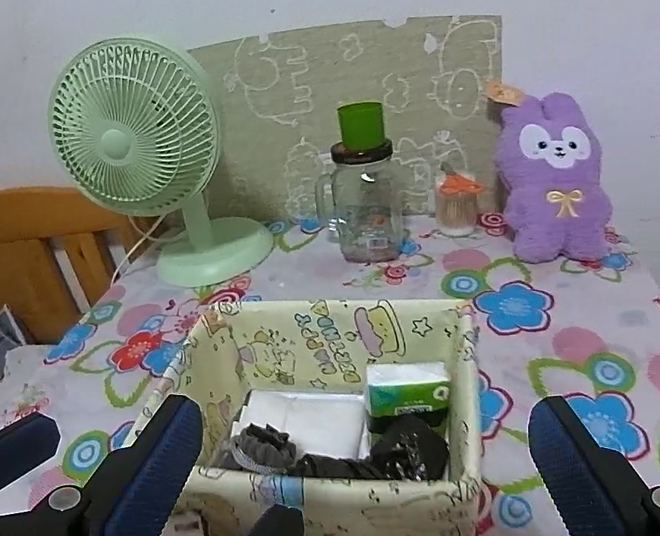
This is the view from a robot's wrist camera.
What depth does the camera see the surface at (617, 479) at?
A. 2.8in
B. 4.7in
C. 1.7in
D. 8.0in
A
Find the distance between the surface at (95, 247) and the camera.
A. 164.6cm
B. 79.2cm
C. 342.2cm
B
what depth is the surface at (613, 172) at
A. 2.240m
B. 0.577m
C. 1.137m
B
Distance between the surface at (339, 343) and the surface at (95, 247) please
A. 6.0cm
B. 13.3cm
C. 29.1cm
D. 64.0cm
D
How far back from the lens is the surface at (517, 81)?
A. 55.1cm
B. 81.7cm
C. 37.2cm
A
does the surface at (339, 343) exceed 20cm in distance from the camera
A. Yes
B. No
A
